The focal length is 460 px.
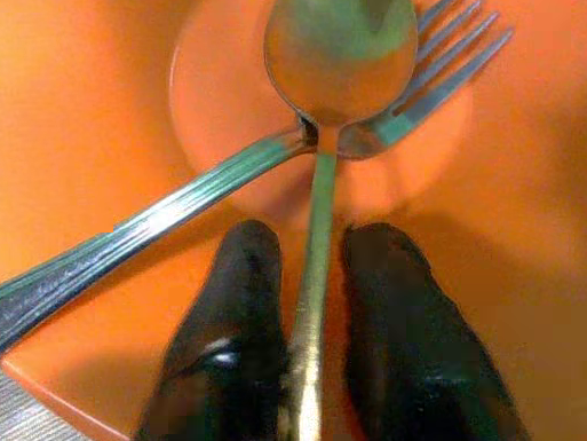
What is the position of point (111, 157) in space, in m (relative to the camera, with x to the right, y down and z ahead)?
(-0.046, -0.016, 0.115)

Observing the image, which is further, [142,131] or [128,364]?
[142,131]

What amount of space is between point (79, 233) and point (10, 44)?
2.05 inches

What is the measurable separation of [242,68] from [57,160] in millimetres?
55

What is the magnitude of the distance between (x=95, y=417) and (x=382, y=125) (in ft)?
0.299

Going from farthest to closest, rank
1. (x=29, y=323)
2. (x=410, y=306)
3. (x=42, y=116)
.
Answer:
(x=42, y=116) > (x=29, y=323) > (x=410, y=306)

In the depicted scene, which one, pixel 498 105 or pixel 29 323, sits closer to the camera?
pixel 29 323

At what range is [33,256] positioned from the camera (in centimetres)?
9.5

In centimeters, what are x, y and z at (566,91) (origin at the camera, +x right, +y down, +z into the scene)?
(6.5, -3.1, 11.2)

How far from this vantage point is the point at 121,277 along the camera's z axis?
0.099 m

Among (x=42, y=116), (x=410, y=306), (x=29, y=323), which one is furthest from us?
(x=42, y=116)

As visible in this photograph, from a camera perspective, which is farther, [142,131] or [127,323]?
[142,131]

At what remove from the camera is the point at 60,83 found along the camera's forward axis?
11.5 centimetres

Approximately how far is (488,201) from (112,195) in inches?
3.55

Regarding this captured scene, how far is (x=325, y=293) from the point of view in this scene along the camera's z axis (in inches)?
3.26

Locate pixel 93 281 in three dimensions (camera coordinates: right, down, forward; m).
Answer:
(-0.042, 0.013, 0.095)

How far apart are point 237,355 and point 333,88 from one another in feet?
0.238

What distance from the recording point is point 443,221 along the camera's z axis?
114mm

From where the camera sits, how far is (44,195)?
10.3 centimetres

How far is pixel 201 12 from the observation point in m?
0.131

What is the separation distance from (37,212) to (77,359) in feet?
0.111

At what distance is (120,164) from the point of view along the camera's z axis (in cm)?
11.5

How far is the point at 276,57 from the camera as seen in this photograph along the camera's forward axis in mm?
118
